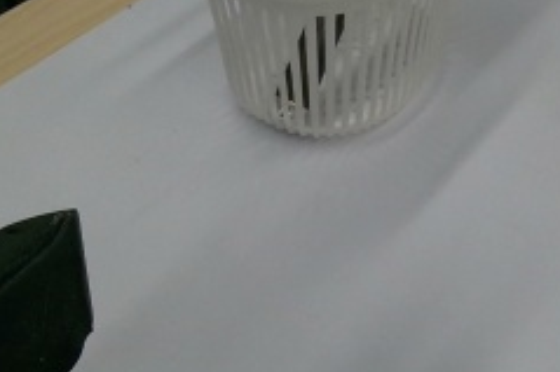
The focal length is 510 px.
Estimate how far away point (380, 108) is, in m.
0.25
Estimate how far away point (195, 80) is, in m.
0.29
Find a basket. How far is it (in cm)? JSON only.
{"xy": [329, 45], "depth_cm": 19.9}
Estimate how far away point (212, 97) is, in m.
0.29
